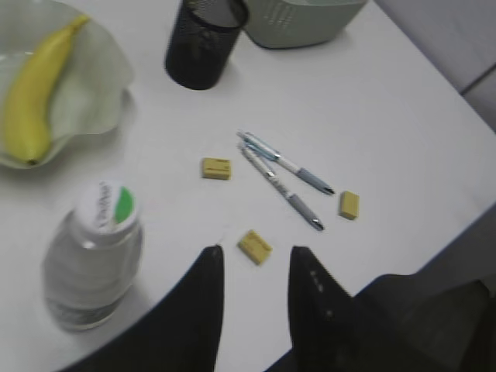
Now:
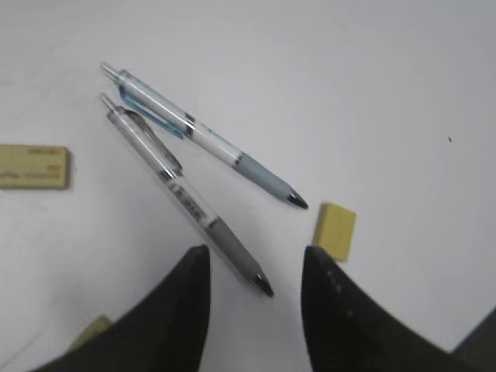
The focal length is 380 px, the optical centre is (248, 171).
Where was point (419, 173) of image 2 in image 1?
[387, 184]
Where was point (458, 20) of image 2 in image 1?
[392, 116]
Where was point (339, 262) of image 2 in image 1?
[353, 218]
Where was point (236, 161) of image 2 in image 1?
[299, 171]
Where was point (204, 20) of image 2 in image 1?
[274, 114]
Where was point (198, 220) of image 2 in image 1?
[284, 194]
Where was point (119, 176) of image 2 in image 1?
[249, 174]
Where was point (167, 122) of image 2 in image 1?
[266, 154]
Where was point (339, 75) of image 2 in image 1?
[338, 138]
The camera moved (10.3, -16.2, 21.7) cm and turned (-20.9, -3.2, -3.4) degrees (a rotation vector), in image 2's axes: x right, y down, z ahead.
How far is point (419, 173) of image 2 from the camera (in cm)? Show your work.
Same point in image 1: (387, 184)
Lens distortion: small
With the camera's turn undone = (387, 184) rotated by (20.9, 3.2, 3.4) degrees = (423, 49)
Parallax in y = 49 - 173 = -124 px
Pixels from centre = 49 - 171 = -122 px
Depth = (focal length * move down - pixels from centre * move ahead) / parallax = (380 * (-16.2) - (-122) * 21.7) / (-124) = (-6156 - (-2647.4)) / (-124) = -3508.6 / (-124) = 28.3 cm
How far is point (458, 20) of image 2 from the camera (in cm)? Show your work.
Same point in image 1: (392, 116)
Lens distortion: small
With the camera's turn undone = (392, 116) rotated by (20.9, 3.2, 3.4) degrees = (446, -33)
Parallax in y = -33 - 20 = -53 px
Pixels from centre = -33 - 171 = -204 px
Depth = (focal length * move down - pixels from centre * move ahead) / parallax = (380 * (-16.2) - (-204) * 21.7) / (-53) = (-6156 - (-4426.8)) / (-53) = -1729.2 / (-53) = 32.6 cm
